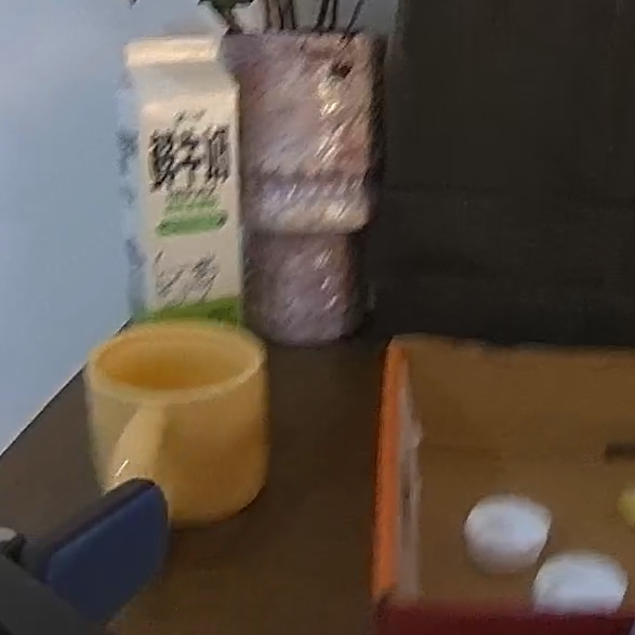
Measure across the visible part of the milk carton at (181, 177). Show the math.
True span ≈ 8.2 cm
Endpoints: (123, 179), (237, 177)
Span in the image = √((237 - 123)² + (179 - 177)²) = 114 px
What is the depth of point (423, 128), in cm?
58.8
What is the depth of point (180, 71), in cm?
53.8
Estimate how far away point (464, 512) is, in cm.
42.9
